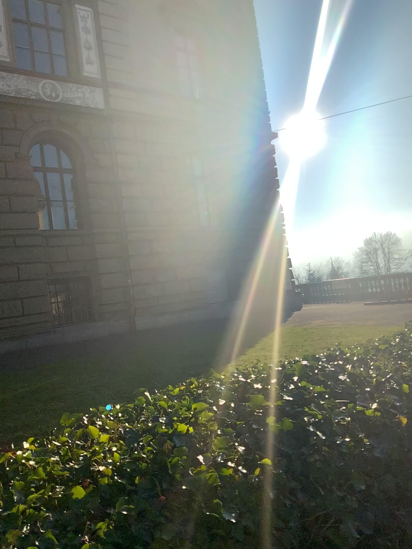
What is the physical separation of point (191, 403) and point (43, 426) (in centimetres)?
268

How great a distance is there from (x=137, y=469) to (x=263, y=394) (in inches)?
26.2

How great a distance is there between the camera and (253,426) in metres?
1.47

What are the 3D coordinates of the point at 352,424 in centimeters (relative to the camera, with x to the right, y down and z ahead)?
(48, 51, 148)

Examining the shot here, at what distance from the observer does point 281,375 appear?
1.94m

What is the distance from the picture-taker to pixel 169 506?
106cm

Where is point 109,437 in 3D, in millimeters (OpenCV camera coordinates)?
(-292, 517, 1391)

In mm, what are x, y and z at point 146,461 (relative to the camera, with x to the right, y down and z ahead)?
(-157, 513, 1211)

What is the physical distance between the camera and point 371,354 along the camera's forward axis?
7.03ft

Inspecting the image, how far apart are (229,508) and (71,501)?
37cm

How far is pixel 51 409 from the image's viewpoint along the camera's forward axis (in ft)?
14.2

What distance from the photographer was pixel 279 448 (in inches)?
53.7

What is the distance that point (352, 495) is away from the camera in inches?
48.2

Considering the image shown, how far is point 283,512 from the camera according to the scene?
1170mm

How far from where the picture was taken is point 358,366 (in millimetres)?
1997
